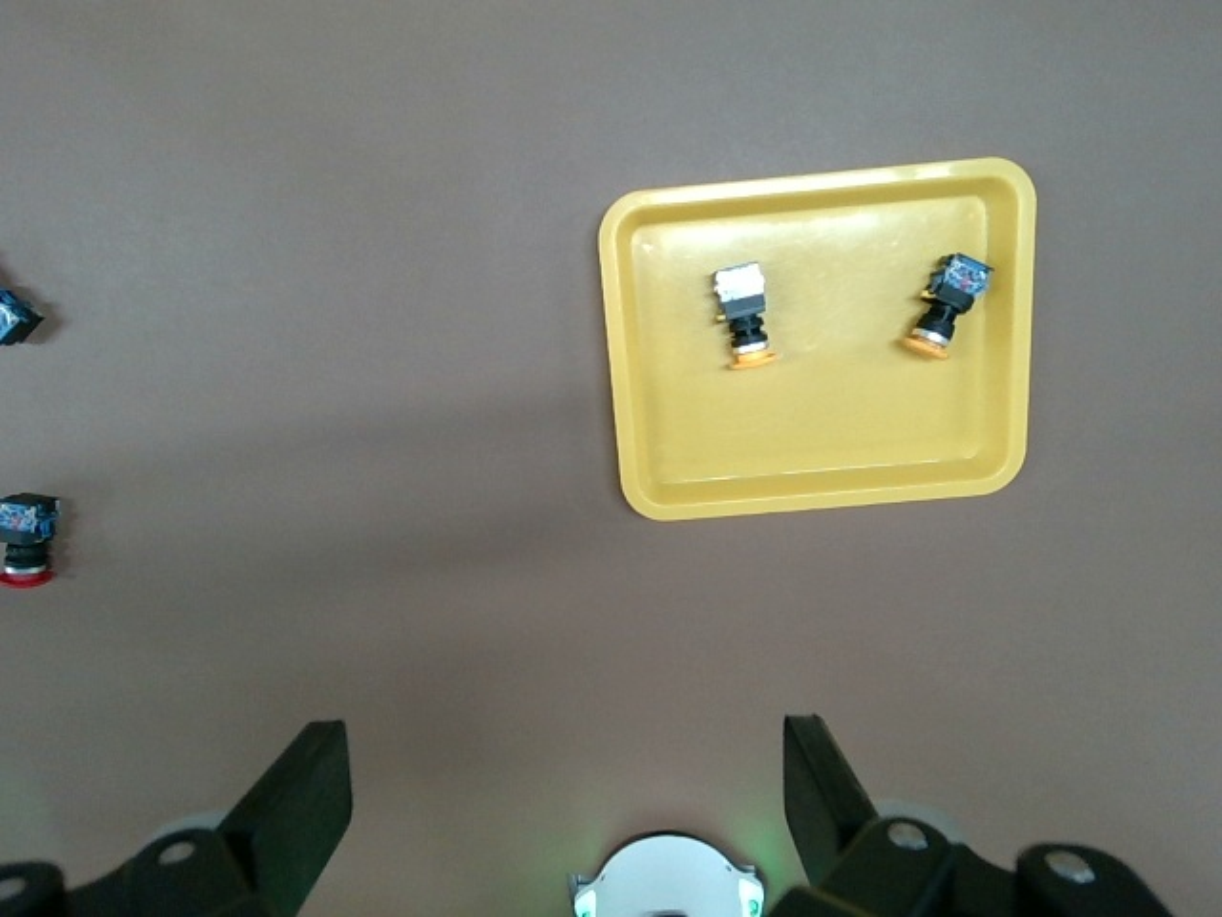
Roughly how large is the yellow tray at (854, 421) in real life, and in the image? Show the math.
Real span ≈ 33.0 cm
Opposite edges: (610, 357), (1029, 322)
Span in pixels = √((1029 − 610)² + (357 − 322)²) = 420 px
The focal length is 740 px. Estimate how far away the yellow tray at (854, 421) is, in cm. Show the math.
Depth = focal length × real span / span in pixels = 740 × 33.0 / 420 = 58.1 cm
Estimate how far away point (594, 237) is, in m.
0.59
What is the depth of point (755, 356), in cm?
59.2
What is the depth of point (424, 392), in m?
0.62
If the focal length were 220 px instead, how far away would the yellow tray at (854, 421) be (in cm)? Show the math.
Depth = focal length × real span / span in pixels = 220 × 33.0 / 420 = 17.3 cm
